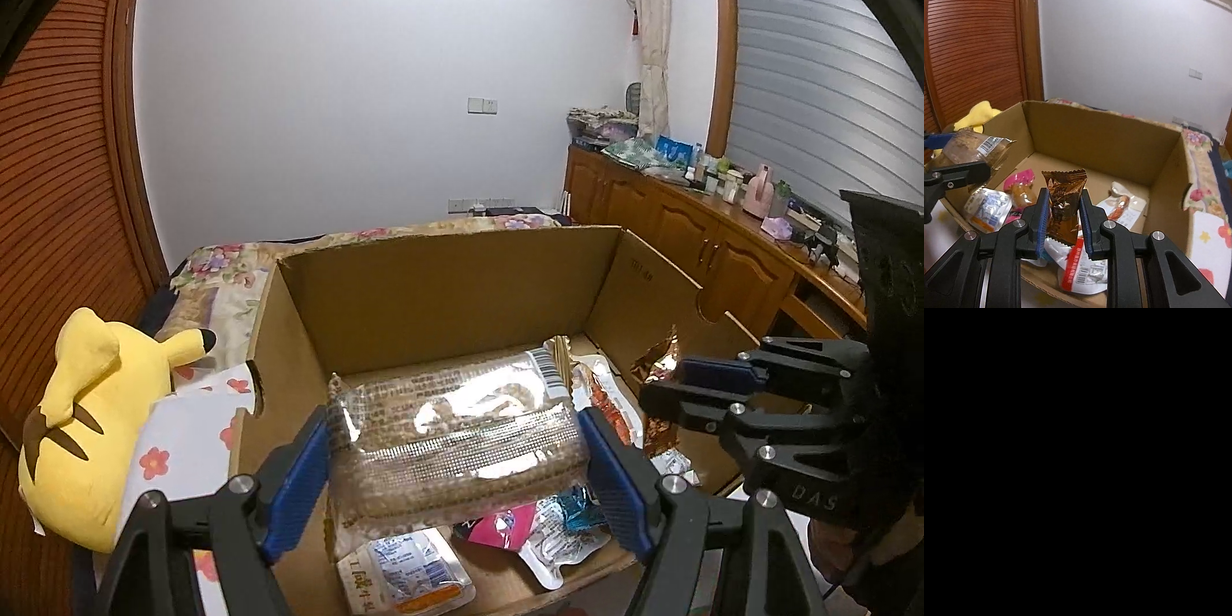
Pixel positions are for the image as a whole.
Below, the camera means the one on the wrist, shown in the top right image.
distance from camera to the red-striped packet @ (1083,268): 0.145 m
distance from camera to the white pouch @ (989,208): 0.224 m
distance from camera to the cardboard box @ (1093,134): 0.278 m
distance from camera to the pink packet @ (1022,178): 0.268 m
